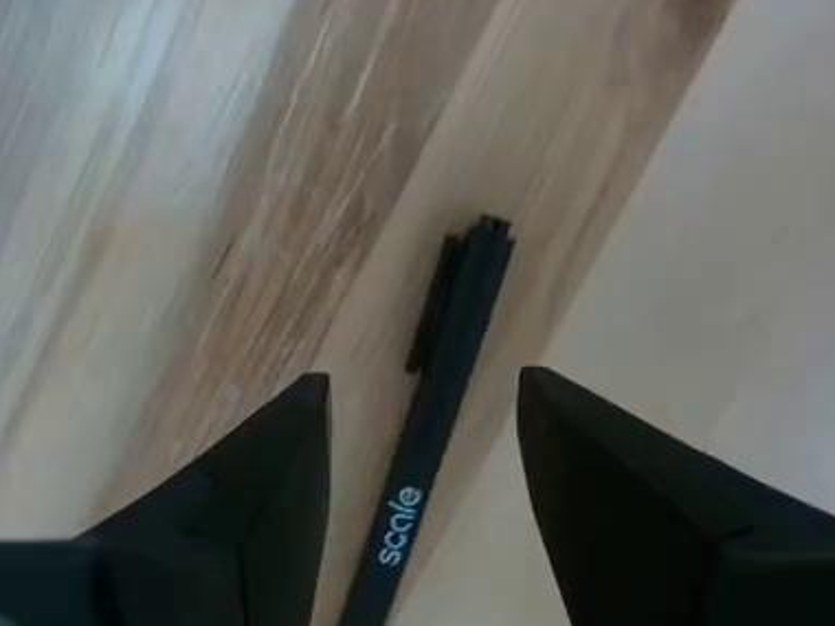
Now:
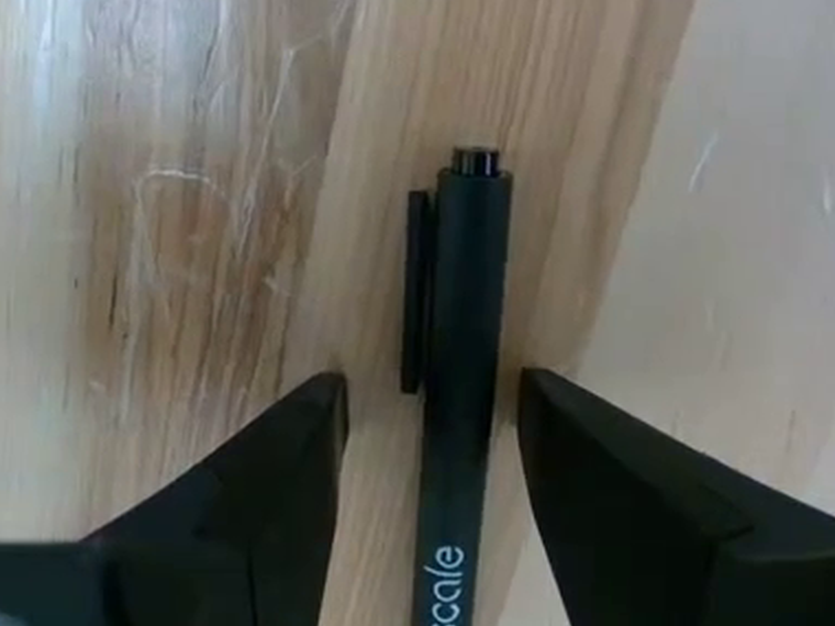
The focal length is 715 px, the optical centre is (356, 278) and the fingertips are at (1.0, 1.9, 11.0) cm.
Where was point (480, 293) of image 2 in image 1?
[475, 313]
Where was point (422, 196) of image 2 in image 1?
[454, 240]
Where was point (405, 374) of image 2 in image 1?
[410, 359]
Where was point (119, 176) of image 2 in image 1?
[260, 170]
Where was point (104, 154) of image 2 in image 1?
[254, 154]
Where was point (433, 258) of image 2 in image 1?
[451, 284]
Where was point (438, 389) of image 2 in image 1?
[432, 369]
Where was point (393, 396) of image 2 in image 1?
[398, 373]
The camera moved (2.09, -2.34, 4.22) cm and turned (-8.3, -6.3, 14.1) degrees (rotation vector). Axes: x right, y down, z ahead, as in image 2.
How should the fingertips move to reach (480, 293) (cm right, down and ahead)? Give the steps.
In image 1: (475, 313)
Lens distortion: small
With the camera's turn undone = (475, 313) rotated by (8.3, 6.3, -14.1) degrees = (550, 169)
Shift in y = 169 − 293 = -124 px
Pixels from centre = 169 − 278 = -109 px
Depth = (focal length × move down − pixels from centre × move ahead) / shift = (715 × (-2.34) − (-109) × 4.22) / (-124) = (-1673.1 − (-459.98)) / (-124) = -1213.12 / (-124) = 9.8 cm
Right of the camera = (x − centre x) × depth / focal length = (480 − 356) × 9.8 / 715 = 1.7 cm
Down from the camera = (y − centre y) × depth / focal length = (293 − 278) × 9.8 / 715 = 0.2 cm
Offset = (right, down, depth) − fingertips = (1.7, 0.2, 9.8) − (1.0, 1.9, 11.0) = (0.7, -1.7, -1.2) cm
If I closed now, would that point be between the fingertips? no
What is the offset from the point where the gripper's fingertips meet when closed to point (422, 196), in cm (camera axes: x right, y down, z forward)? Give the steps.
In image 1: (454, 240)
Lens distortion: small
With the camera's turn undone = (454, 240) rotated by (8.3, 6.3, -14.1) degrees = (512, 100)
Shift in y = 100 − 196 = -96 px
Pixels from centre = 100 − 278 = -178 px
Depth = (focal length × move down − pixels from centre × move ahead) / shift = (715 × (-2.34) − (-178) × 4.22) / (-96) = (-1673.1 − (-751.16)) / (-96) = -921.94 / (-96) = 9.6 cm
Right of the camera = (x − centre x) × depth / focal length = (422 − 356) × 9.6 / 715 = 0.9 cm
Down from the camera = (y − centre y) × depth / focal length = (196 − 278) × 9.6 / 715 = -1.1 cm
Offset = (right, down, depth) − fingertips = (0.9, -1.1, 9.6) − (1.0, 1.9, 11.0) = (-0.1, -3.0, -1.4) cm
If I closed now, would that point be between the fingertips? no
